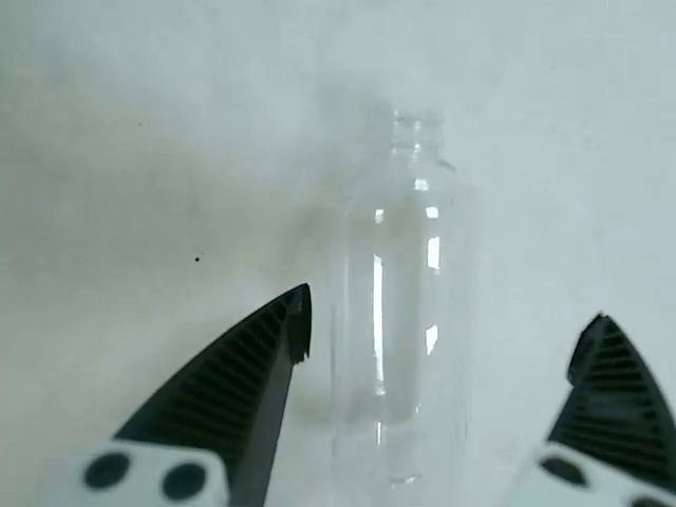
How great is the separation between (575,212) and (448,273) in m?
0.052

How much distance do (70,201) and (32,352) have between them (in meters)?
0.048

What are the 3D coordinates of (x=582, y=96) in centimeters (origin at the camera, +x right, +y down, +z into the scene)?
(8.2, -5.5, 16.7)

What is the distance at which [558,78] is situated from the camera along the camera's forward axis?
164 millimetres

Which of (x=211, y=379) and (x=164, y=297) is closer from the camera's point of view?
(x=211, y=379)

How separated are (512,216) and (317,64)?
8.4 cm

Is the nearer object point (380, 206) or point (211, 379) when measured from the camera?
point (211, 379)

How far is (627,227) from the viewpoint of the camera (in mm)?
177

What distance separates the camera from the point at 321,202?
155 mm

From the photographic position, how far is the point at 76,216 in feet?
0.466

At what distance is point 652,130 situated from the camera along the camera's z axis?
0.571 ft

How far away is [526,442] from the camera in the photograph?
7.19 inches

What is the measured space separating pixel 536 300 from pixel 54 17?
0.583ft

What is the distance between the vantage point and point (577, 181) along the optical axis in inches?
6.72

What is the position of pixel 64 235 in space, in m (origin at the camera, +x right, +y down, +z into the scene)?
(-0.084, -0.006, 0.142)

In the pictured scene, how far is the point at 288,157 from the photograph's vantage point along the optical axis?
5.95 inches

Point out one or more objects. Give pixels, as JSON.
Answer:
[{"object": "clear bottle", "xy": [401, 316]}]
